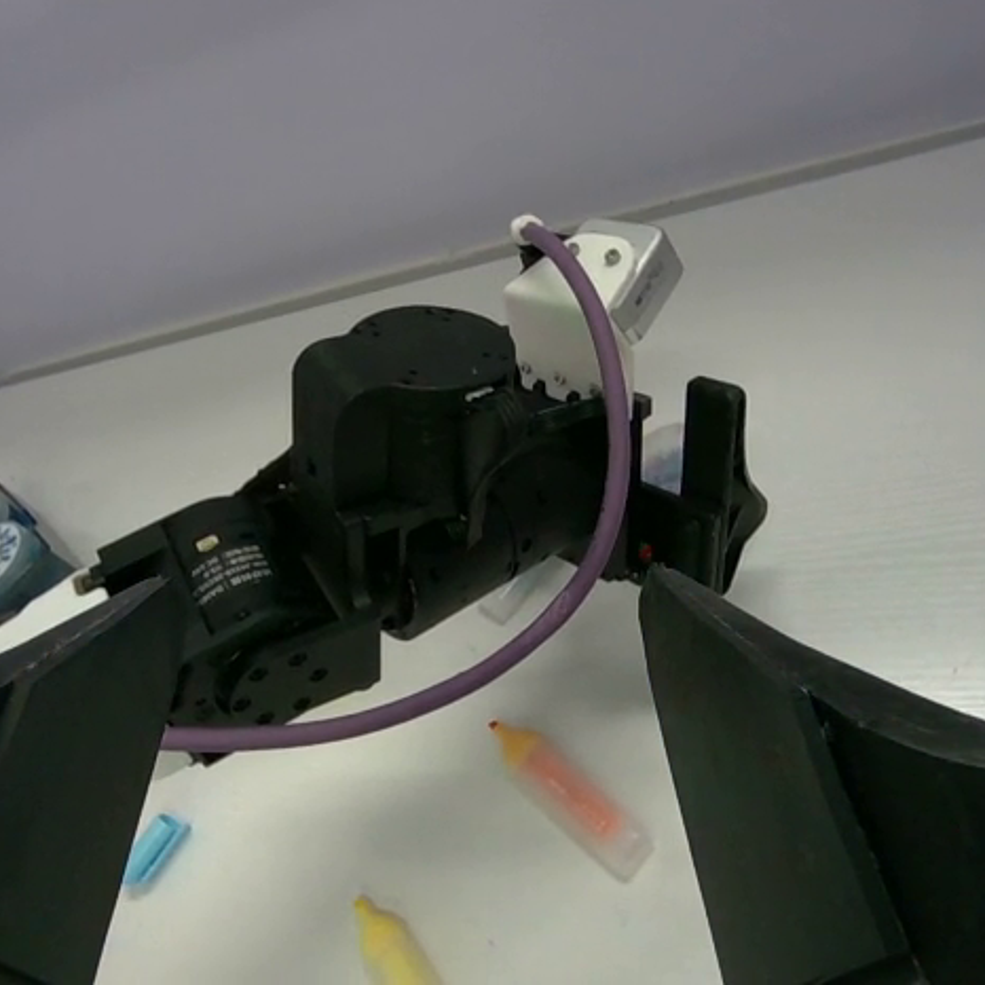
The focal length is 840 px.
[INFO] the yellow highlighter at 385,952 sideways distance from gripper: left by 0.021 m
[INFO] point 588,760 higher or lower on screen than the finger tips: lower
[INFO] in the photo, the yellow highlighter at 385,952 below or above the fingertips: below
